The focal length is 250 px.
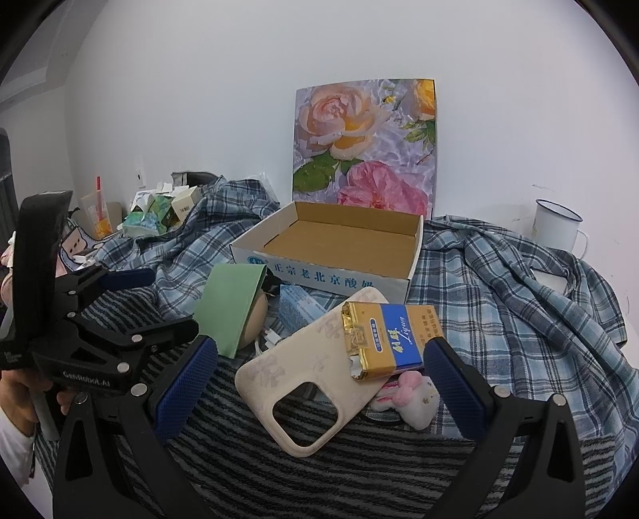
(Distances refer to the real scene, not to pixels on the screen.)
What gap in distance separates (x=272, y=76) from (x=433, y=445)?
694mm

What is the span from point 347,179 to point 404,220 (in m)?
0.149

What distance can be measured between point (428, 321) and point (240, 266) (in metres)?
0.185

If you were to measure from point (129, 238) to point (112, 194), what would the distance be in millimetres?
1153

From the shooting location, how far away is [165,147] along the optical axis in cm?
70.5

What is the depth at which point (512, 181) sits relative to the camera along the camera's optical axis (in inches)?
13.93

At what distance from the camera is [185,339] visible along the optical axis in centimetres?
14.5

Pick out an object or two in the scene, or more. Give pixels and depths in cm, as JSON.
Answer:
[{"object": "cream phone case", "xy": [304, 379], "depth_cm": 14.8}, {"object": "green folded cloth", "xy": [232, 308], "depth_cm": 21.8}, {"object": "open white cardboard box", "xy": [339, 276], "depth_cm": 26.6}]

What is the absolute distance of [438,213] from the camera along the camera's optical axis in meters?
0.464

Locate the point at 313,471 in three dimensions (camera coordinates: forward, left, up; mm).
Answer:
(110, 2, -123)

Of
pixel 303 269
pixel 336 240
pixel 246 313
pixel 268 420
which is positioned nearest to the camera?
pixel 268 420

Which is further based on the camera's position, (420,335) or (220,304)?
(220,304)

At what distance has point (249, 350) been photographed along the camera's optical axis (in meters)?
0.221

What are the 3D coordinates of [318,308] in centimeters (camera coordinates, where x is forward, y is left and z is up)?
(20.8, -0.1, -3.5)

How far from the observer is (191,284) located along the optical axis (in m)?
0.322

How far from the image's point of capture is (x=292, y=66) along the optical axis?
421 millimetres

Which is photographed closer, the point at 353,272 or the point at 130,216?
the point at 353,272

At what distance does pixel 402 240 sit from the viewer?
36.9 centimetres
